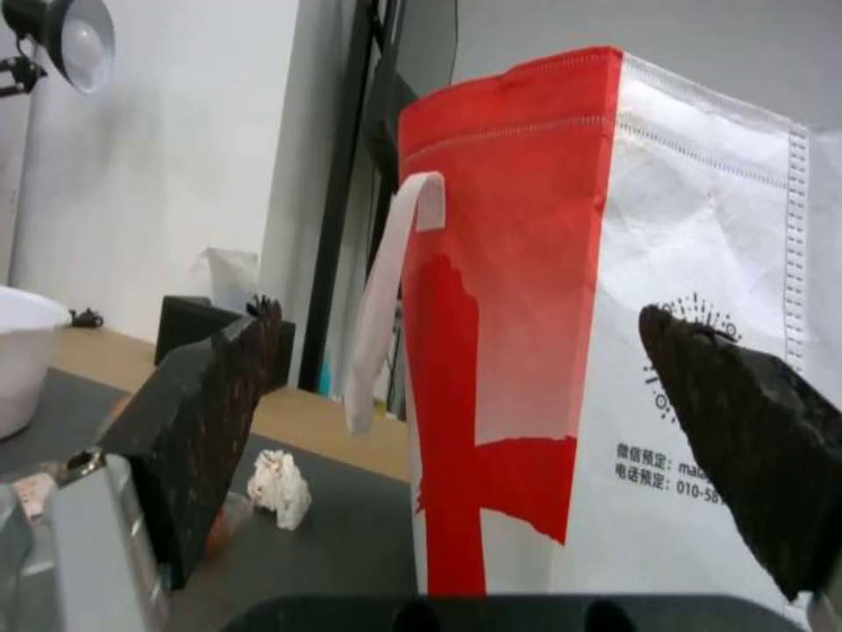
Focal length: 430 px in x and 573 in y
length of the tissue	7 centimetres.
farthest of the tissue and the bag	The tissue.
